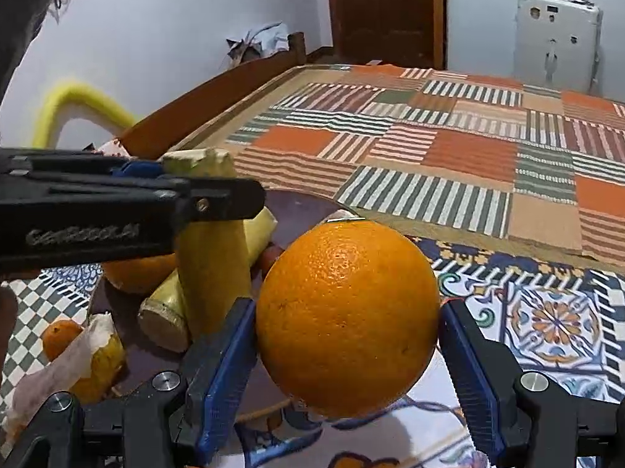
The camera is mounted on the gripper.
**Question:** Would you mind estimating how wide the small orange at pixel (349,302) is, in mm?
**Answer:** Approx. 52 millimeters

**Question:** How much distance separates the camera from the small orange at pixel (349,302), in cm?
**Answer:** Approx. 9.4 centimeters

